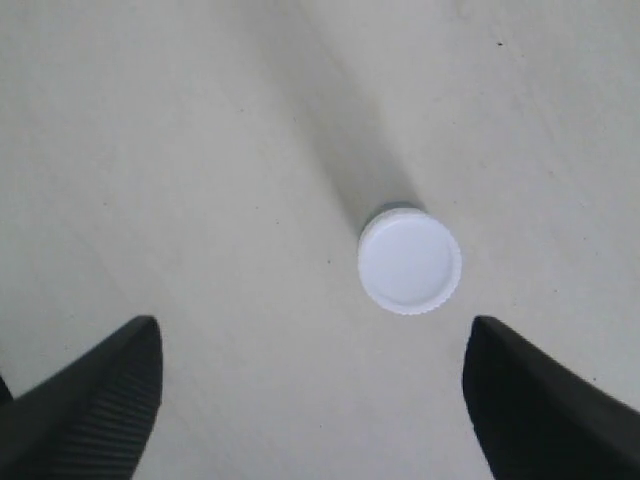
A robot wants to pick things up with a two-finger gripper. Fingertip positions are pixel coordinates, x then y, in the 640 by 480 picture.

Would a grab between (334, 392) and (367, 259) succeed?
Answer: No

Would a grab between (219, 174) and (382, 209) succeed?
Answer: No

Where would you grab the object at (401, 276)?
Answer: [[338, 278], [474, 226]]

